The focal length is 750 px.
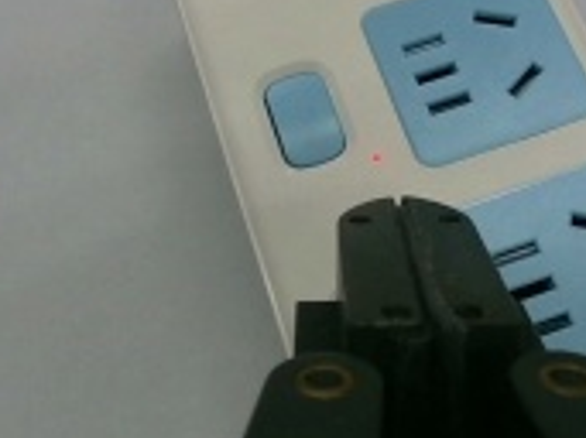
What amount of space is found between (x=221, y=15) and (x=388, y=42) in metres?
0.03

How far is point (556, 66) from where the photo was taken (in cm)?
13.1

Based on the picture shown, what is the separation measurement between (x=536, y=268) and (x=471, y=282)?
44 millimetres

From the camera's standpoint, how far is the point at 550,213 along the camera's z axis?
12.2 centimetres

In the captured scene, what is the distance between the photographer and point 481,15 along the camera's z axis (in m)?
0.14

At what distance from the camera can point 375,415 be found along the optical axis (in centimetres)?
6.4

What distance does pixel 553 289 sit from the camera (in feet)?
0.39

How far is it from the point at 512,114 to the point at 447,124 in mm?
12

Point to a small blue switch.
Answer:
[299,114]

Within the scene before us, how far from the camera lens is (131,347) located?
153mm

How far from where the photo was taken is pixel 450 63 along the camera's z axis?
13.4 cm

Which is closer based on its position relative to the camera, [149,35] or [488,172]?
[488,172]

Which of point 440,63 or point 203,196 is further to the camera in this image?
point 203,196

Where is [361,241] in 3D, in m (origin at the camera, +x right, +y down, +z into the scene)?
(0.009, 0.003, 0.093)

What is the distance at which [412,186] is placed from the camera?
0.417 ft

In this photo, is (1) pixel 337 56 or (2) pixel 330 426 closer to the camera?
(2) pixel 330 426

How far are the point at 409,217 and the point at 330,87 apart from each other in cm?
4.5

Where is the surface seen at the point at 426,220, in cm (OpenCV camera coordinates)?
(1.7, 0.0, 9.5)
